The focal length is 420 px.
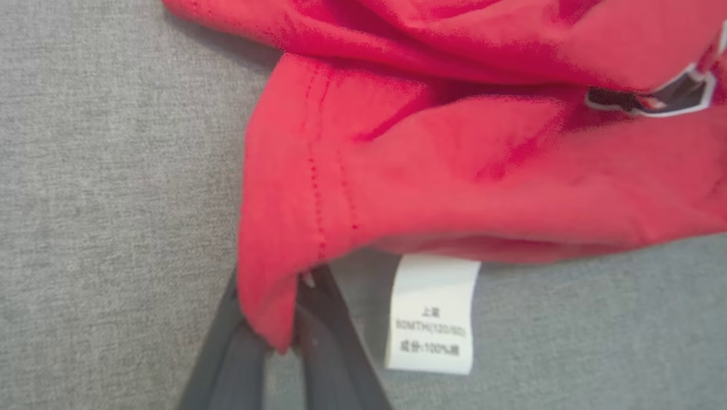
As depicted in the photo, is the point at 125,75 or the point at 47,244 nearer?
the point at 47,244

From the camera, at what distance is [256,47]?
149 millimetres

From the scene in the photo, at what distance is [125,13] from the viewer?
13.8 cm

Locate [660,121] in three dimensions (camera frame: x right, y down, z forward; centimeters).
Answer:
(11.2, -3.2, 17.6)

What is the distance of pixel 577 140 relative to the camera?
6.29 inches

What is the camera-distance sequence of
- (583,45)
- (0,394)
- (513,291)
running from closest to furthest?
1. (0,394)
2. (583,45)
3. (513,291)

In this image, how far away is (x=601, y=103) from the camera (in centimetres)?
17.0

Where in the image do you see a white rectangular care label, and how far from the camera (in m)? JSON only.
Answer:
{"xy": [432, 314], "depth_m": 0.115}

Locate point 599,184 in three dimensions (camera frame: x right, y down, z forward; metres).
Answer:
(0.071, -0.006, 0.140)

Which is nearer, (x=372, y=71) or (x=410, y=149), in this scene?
(x=410, y=149)

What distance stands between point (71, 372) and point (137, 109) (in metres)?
0.080

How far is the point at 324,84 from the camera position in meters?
0.133

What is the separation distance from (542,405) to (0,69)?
20.6cm

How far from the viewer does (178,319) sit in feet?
0.356

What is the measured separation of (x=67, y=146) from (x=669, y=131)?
21.2 cm

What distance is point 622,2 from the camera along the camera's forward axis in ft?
0.441

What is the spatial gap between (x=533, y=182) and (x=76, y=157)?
0.449 feet

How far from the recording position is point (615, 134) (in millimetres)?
168
